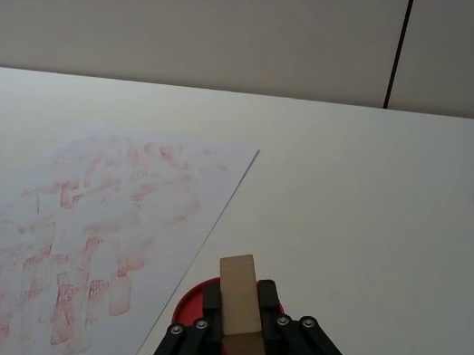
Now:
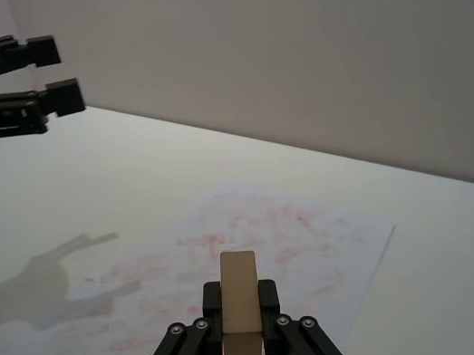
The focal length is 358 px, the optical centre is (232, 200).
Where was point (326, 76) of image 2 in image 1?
[188, 2]
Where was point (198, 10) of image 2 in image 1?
out of view
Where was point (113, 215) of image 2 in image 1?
out of view
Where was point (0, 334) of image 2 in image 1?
out of view
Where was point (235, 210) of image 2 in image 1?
[94, 153]
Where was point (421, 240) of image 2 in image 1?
[281, 161]
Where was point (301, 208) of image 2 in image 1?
[165, 144]
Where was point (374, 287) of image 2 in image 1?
[229, 210]
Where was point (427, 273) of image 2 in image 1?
[282, 190]
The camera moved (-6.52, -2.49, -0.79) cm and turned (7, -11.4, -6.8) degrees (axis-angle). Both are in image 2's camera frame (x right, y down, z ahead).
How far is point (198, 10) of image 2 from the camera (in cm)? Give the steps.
Match in image 1: out of view, so can't triangulate
Estimated depth: about 53.9 cm
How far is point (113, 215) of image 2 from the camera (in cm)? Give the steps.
Match in image 1: out of view, so can't triangulate
Estimated depth: about 38.9 cm
